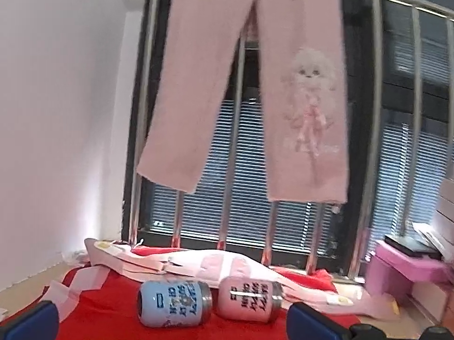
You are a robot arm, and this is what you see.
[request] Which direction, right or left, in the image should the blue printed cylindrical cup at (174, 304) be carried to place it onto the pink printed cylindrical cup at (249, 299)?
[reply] Right.
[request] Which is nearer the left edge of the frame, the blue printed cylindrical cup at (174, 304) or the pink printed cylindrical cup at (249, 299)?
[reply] The blue printed cylindrical cup.
